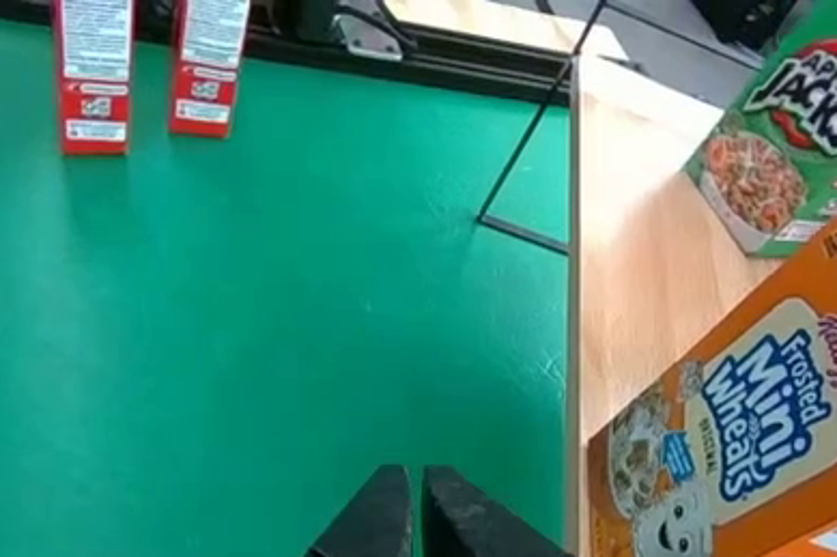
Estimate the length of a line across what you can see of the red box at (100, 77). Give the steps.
True size ≈ 4.1 cm
Edges: (59, 77), (130, 77)
Size in the image = 130 - 59 = 71 px
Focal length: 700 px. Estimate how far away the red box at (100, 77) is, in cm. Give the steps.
Depth = focal length · true size / size in the image = 700 · 4.1 / 71 = 40.4 cm
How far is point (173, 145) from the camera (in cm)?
49.5
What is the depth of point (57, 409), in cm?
36.2
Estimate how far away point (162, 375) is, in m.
0.39
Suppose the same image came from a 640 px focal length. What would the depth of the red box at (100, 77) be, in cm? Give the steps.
Depth = focal length · true size / size in the image = 640 · 4.1 / 71 = 37.0 cm
